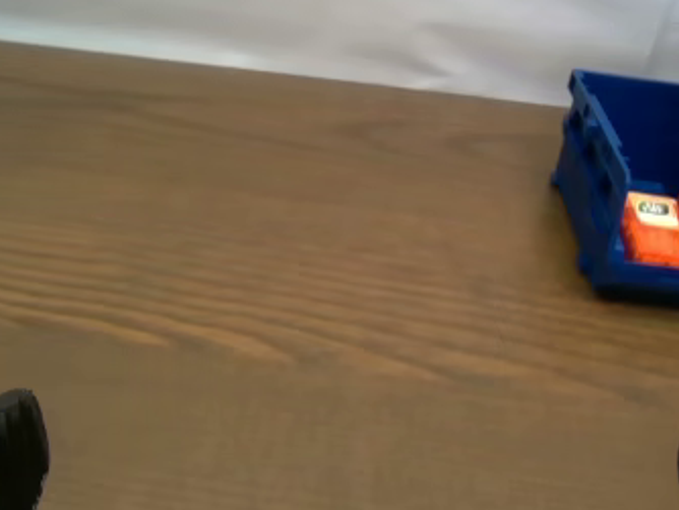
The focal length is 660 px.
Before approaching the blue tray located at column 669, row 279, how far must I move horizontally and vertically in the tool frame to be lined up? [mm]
Aligning the claw with the blue tray located at column 669, row 279 in the gripper's own frame takes 160 mm to the right and 128 mm down.
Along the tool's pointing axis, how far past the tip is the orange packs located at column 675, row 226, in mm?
Looks like 285 mm.
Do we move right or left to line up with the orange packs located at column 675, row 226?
That's right.
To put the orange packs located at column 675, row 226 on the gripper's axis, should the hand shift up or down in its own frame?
In gripper coordinates, pointing straight at the orange packs located at column 675, row 226 requires the gripper to move down.
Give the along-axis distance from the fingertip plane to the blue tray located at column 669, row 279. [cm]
24.1 cm forward.
